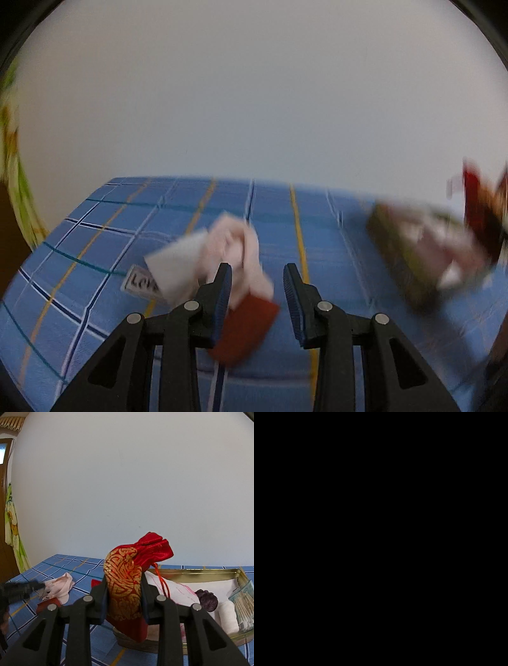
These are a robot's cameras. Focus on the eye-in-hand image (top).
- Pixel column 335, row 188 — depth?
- Close to 45.6 centimetres.
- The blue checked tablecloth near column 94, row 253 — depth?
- Close to 24.3 centimetres.
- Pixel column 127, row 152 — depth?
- Close to 42.8 centimetres.
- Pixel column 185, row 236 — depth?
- Close to 30.8 centimetres.
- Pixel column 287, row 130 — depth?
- Close to 38.8 centimetres.
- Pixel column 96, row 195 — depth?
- Close to 39.7 centimetres.
